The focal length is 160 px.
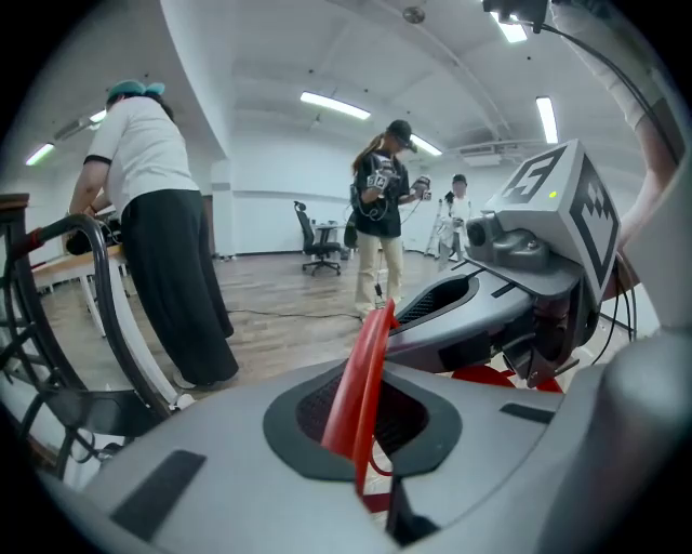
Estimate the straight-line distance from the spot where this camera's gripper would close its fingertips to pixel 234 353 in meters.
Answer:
1.198

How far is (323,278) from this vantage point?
247.3 cm

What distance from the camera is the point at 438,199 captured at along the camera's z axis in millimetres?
4891

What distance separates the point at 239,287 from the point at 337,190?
11.513ft

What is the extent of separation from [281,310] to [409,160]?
591.7 cm

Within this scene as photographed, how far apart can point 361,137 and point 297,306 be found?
15.492ft

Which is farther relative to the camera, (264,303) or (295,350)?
(264,303)

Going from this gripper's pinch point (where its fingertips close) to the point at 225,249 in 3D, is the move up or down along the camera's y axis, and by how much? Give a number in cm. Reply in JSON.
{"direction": "up", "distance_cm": 68.4}

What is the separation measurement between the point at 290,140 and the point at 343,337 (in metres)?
4.455

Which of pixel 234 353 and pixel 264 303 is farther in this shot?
pixel 264 303

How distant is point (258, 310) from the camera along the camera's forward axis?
1458 mm

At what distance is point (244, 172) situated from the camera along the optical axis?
118.52 inches

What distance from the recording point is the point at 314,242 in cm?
300.3

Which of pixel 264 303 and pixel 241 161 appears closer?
pixel 264 303

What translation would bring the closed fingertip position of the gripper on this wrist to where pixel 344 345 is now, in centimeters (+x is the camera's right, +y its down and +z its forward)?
(-5.5, 43.8, 99.7)

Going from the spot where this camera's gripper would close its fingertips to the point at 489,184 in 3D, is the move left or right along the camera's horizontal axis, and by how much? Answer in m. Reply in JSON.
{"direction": "right", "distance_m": 3.797}

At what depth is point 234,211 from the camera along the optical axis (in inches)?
127.34

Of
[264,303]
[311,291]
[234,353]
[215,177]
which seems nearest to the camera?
[234,353]

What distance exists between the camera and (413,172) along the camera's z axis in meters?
4.984

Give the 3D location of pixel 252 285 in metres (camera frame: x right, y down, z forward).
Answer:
(-1.338, 0.121, 2.032)

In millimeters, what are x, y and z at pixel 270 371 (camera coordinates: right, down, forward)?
(-464, 553, 817)

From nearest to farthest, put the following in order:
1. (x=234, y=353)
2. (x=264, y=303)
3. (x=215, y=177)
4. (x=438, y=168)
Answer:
(x=234, y=353) < (x=264, y=303) < (x=215, y=177) < (x=438, y=168)

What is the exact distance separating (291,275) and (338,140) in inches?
151.41

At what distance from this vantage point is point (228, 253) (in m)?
3.341

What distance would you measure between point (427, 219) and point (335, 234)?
11.178ft

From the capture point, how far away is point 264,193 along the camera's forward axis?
11.166 ft

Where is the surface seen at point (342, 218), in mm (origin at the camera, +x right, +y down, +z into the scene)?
(-252, -1658, 4513)
